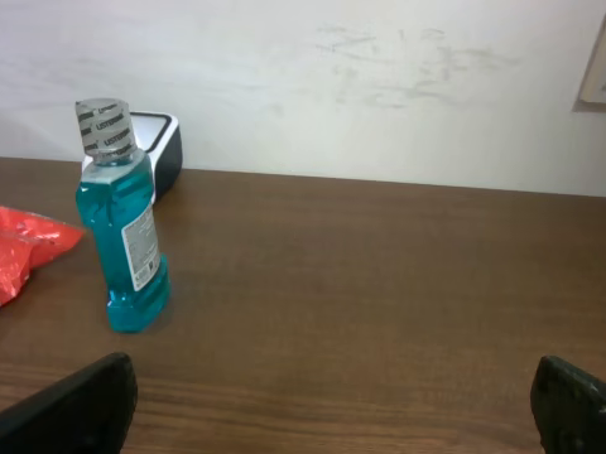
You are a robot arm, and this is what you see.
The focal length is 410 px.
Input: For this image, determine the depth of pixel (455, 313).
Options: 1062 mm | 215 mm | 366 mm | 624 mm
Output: 366 mm
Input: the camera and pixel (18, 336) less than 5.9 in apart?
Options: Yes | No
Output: No
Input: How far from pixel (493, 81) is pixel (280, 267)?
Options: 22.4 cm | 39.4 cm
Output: 39.4 cm
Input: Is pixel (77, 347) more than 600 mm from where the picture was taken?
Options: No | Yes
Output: No
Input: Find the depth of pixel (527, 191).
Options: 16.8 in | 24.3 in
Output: 24.3 in
